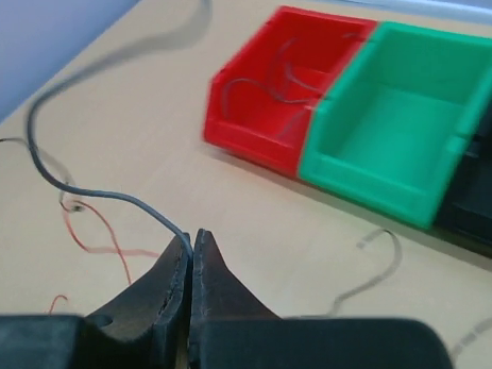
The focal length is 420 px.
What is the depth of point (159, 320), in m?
0.074
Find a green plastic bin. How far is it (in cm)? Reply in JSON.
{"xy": [392, 129], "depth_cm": 43.2}
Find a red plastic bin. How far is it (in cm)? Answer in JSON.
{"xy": [265, 95], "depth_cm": 49.7}
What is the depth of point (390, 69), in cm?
44.9
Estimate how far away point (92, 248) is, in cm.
44.4
